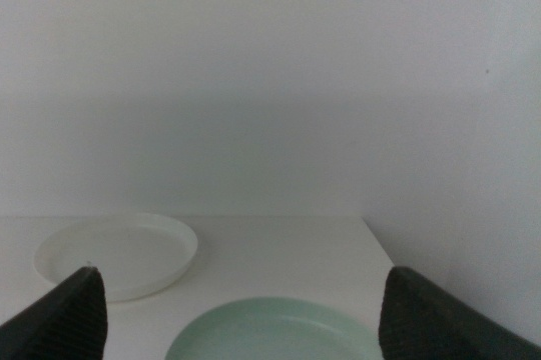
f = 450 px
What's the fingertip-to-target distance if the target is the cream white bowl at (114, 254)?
About 17.6 inches straight-line.
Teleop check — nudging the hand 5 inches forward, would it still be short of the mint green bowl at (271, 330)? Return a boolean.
true
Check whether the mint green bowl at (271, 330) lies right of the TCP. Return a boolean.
true
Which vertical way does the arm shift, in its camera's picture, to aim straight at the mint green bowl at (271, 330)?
In the picture, down.
